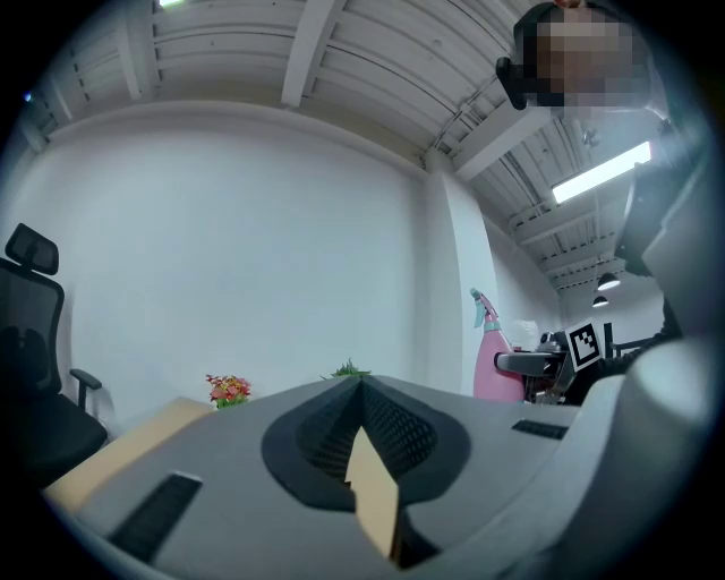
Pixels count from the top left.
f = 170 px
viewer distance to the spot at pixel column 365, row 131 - 1565 mm
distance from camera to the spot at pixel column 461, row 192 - 1803 mm
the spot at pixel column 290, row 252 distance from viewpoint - 1131 mm
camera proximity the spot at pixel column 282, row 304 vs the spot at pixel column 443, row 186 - the spot at pixel column 282, row 304
